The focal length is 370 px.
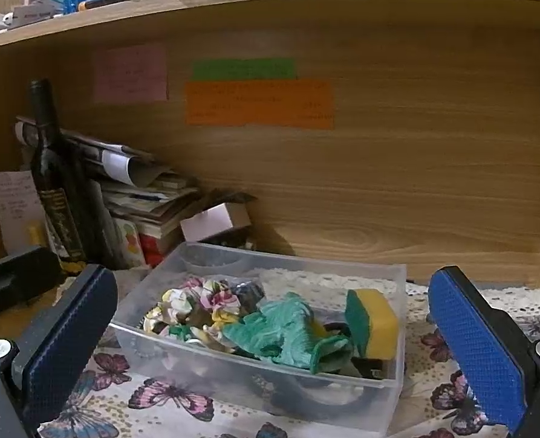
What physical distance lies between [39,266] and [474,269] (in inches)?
20.37

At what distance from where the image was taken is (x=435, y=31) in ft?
1.214

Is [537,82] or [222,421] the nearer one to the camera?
[222,421]

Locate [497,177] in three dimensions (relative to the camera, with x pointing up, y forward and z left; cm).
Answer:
(4.4, 41.6, -29.2)

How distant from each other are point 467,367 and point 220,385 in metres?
0.257

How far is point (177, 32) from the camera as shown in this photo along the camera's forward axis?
43.4 centimetres

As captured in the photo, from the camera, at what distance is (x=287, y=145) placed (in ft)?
1.596

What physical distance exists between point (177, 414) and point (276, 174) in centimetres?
33.1

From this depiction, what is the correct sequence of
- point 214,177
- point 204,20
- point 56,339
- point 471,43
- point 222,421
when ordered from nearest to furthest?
point 56,339, point 222,421, point 204,20, point 471,43, point 214,177

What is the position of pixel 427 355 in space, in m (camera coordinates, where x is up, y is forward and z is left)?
(-0.142, 0.337, -0.157)

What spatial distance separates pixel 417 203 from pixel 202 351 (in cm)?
33.0

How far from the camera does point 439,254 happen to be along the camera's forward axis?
481 millimetres

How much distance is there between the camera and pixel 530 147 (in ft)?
1.264

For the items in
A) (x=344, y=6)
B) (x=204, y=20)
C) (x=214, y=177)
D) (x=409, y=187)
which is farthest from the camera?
(x=214, y=177)

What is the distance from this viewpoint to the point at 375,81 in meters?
0.419

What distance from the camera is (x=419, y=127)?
0.425 metres

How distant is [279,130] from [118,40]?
259 millimetres

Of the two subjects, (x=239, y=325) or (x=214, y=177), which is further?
(x=214, y=177)

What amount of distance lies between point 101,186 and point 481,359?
18.52 inches

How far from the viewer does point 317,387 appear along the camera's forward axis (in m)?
0.262

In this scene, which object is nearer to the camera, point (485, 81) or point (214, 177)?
point (485, 81)

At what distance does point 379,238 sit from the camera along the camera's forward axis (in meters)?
0.500

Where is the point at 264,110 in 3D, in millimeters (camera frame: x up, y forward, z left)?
(141, 476, 7)
